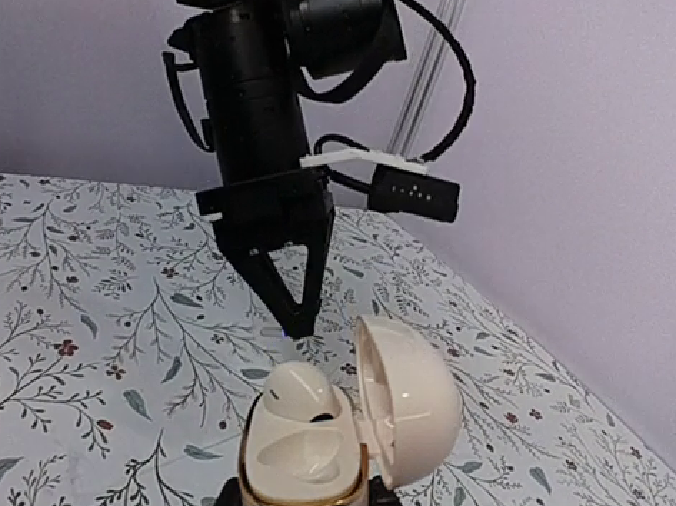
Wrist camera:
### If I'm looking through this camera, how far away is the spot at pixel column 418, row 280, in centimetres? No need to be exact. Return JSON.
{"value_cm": 68}

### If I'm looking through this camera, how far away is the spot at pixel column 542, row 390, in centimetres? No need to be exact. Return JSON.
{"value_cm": 52}

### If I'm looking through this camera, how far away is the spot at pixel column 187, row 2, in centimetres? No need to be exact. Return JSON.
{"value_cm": 24}

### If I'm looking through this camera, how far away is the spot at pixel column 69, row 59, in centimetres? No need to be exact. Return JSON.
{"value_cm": 57}

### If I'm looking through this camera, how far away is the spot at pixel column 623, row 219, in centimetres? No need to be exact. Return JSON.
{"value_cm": 57}

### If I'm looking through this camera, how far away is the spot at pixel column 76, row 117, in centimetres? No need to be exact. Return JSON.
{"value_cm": 61}

